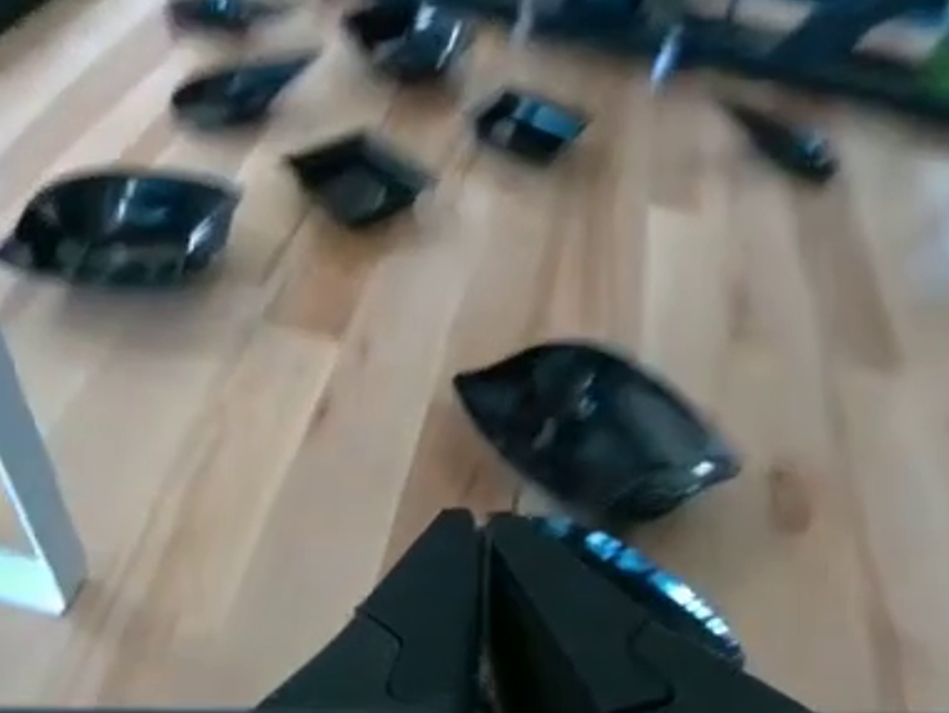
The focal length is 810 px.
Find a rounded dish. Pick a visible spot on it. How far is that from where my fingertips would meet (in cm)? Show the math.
Where the fingertips would meet: pixel (492, 554), depth ~ 11.0 cm
Rounded dish: pixel (592, 433), depth ~ 30.8 cm
Forward = object depth - fingertip depth = 30.8 - 11.0 = 19.8 cm
Right of the fingertips ~ 5.7 cm
Down from the fingertips ~ -1.2 cm
Total distance = sqrt(forward**2 + right**2 + down**2) = sqrt(19.8**2 + 5.7**2 + (-1.2)**2) = 20.6 cm
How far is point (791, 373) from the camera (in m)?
0.382
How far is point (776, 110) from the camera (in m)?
0.569
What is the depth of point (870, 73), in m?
0.594
